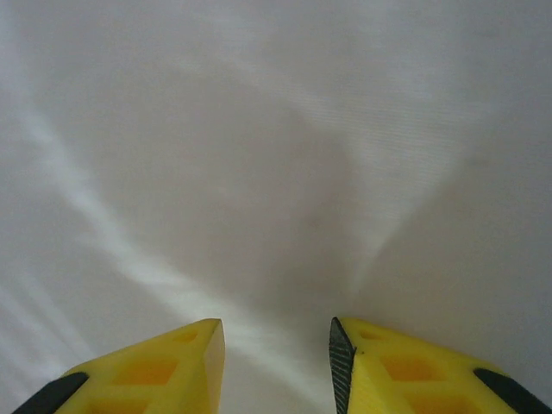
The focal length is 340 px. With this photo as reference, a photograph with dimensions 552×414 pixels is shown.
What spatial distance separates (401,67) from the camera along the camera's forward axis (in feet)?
0.250

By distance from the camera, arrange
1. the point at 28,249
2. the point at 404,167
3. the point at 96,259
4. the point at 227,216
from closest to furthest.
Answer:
the point at 404,167
the point at 227,216
the point at 96,259
the point at 28,249

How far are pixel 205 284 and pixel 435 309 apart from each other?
2.86 inches

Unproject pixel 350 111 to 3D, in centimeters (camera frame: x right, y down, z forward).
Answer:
(1.9, -2.4, 8.3)

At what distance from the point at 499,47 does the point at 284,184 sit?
57 mm

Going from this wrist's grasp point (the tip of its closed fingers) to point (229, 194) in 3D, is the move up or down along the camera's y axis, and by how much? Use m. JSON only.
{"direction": "up", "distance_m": 0.039}

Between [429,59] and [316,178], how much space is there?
0.123ft

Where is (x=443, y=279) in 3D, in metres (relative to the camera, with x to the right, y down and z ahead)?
(0.042, 0.018, 0.083)

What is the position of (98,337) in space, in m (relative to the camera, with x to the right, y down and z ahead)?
(-0.081, 0.061, 0.157)

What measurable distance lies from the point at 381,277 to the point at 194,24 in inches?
3.46

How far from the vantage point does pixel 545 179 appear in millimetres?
69

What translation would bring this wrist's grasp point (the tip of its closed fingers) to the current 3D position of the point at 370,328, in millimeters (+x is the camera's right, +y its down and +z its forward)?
(22, -6, -11)

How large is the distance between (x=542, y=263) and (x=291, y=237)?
0.059 meters

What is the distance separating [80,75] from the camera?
0.122m

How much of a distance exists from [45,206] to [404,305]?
0.153 metres

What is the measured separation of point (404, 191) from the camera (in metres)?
0.082

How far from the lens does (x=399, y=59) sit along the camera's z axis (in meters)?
0.076

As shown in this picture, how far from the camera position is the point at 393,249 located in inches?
3.42

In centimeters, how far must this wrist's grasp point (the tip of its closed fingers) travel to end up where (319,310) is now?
1.6

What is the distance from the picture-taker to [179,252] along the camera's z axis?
0.396 ft

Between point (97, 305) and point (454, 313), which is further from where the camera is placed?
point (97, 305)

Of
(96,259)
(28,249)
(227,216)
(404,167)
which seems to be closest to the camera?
(404,167)

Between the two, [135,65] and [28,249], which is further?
[28,249]

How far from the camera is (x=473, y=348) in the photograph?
8.4 centimetres

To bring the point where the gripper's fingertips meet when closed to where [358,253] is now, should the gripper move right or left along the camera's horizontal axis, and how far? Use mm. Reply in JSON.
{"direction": "right", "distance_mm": 22}

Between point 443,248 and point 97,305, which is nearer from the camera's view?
point 443,248

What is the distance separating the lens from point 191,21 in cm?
9.7
